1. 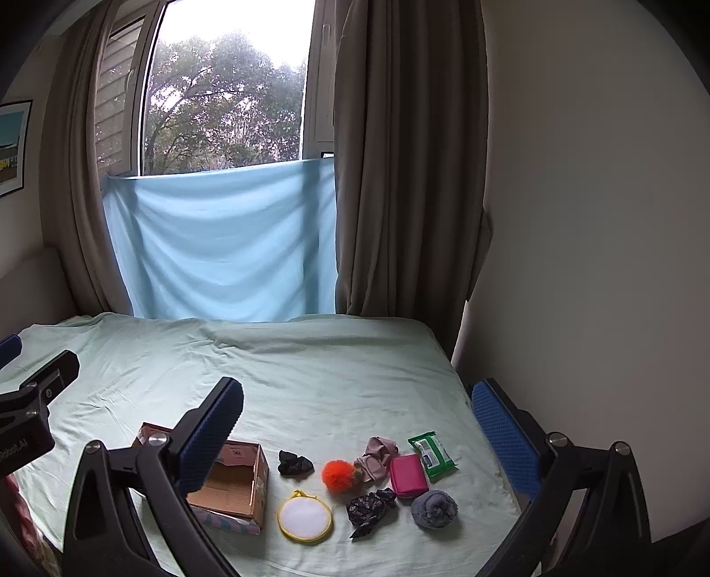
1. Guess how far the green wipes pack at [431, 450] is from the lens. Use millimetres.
541 mm
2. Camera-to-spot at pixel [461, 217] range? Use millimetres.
948 mm
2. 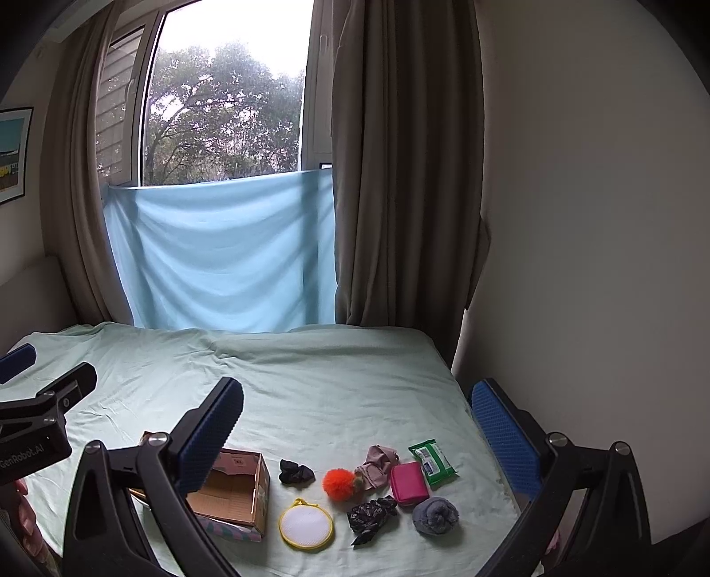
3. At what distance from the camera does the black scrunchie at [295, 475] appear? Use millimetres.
503 mm
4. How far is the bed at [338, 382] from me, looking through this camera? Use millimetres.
811 mm
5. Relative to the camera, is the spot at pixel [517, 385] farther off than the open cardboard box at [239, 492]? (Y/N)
Y
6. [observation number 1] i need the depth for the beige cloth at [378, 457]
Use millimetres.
532 mm
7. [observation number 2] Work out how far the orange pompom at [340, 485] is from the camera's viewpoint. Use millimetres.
459 mm
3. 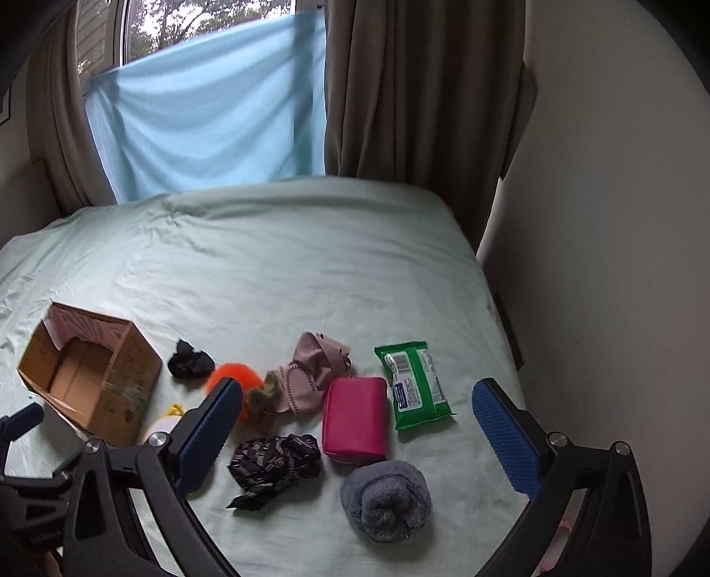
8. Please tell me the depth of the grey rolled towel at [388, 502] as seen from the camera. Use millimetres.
182 mm
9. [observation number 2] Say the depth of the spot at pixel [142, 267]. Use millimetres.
1083 mm
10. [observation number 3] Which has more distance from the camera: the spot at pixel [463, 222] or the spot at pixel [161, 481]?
the spot at pixel [463, 222]
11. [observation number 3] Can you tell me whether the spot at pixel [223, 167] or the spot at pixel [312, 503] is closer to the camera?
the spot at pixel [312, 503]
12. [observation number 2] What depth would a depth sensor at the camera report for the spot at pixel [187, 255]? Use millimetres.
1093 mm
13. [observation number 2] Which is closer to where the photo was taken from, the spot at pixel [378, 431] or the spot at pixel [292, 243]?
the spot at pixel [378, 431]
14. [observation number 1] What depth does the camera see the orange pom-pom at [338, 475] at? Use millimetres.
467 mm
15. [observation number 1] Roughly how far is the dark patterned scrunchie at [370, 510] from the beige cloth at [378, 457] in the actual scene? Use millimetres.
133 mm
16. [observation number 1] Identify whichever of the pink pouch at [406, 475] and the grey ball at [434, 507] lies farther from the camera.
the pink pouch
